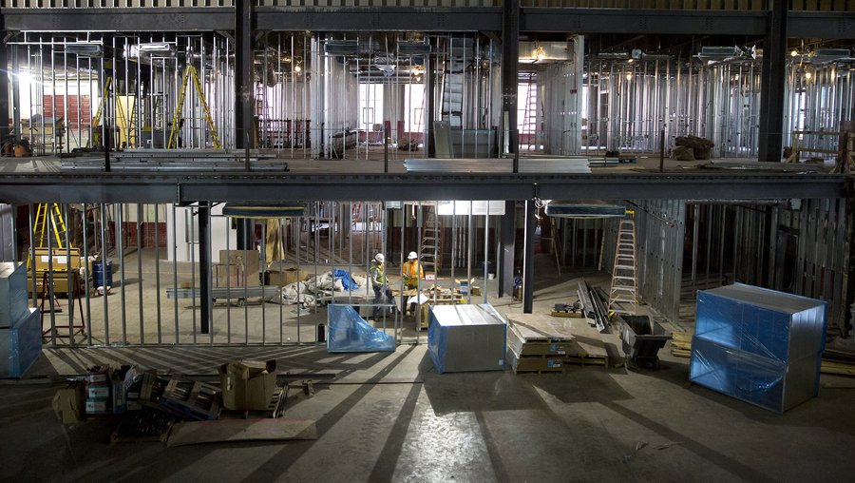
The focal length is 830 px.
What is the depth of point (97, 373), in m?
12.219
